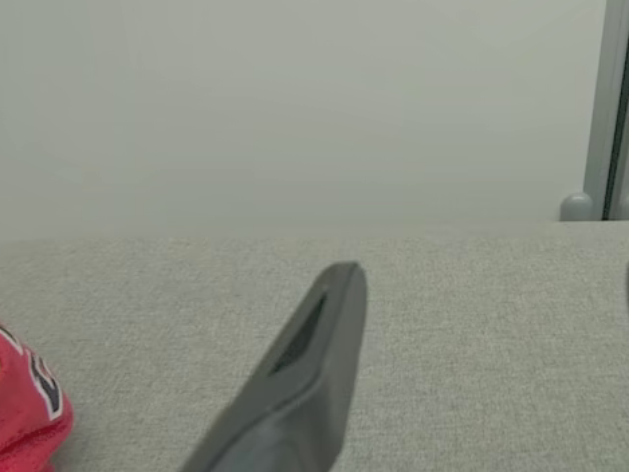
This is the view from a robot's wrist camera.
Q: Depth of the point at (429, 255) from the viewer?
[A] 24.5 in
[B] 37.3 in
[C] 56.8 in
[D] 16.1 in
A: D
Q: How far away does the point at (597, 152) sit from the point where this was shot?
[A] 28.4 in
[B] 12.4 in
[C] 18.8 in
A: A
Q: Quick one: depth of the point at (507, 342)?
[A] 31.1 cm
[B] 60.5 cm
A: A
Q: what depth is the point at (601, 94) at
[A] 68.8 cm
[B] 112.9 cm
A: A
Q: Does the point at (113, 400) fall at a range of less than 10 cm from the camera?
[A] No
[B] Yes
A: A
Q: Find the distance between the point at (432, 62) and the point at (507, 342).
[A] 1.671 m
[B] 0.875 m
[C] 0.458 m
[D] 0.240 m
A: C
